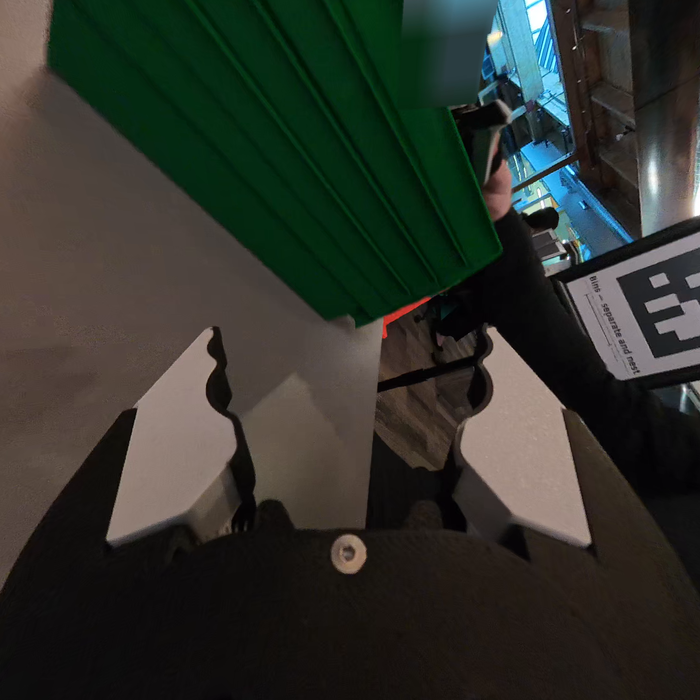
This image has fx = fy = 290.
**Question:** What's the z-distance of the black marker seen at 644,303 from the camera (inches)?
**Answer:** 19.8 in, roughly.

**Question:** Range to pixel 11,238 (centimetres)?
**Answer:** Depth: 14.3 cm.

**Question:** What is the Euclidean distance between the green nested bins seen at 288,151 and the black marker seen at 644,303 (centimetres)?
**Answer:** About 62.6 cm, straight-line.

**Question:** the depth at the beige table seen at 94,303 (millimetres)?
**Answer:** Approximately 162 mm.

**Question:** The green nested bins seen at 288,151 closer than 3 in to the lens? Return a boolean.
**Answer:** false

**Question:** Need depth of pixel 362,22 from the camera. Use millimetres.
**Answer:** 147 mm, roughly.

